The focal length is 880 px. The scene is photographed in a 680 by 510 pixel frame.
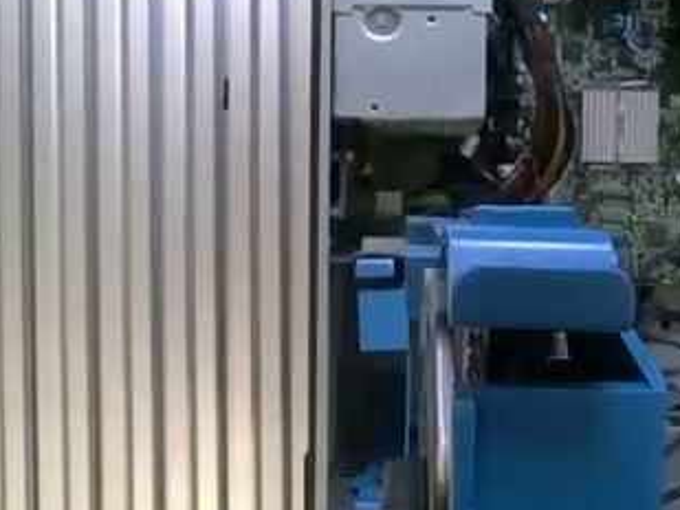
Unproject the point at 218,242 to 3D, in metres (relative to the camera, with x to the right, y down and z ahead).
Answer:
(-0.071, -0.008, 0.527)

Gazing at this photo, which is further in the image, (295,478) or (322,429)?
(295,478)

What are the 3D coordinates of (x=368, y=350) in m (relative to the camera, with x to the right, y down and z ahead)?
(0.013, 0.041, 0.373)

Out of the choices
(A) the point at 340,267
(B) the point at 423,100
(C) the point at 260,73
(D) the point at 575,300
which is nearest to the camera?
(D) the point at 575,300

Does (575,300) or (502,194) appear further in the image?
(502,194)

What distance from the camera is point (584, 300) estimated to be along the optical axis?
0.299 feet

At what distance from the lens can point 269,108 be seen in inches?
20.51

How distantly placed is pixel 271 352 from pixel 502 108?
19.8 cm

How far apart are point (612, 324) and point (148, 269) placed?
46.1 cm

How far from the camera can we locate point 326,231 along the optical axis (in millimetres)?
360

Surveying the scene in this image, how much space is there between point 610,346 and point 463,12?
0.897 ft

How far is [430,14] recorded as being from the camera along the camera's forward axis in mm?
352

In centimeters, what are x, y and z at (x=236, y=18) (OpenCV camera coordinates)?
(-6.1, -14.1, 52.0)

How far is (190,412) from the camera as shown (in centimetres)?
53.4

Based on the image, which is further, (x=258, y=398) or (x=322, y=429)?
(x=258, y=398)

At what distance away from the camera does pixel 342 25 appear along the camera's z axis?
1.160 ft

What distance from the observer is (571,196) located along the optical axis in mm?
489

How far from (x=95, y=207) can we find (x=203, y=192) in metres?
0.065

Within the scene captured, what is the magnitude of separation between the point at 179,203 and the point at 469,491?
0.450 meters

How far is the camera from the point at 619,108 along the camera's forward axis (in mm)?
482

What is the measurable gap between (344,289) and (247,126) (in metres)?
0.172

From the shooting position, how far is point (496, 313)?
92 millimetres

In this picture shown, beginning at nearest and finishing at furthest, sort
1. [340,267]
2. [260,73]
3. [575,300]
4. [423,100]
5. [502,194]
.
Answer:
[575,300], [423,100], [340,267], [502,194], [260,73]
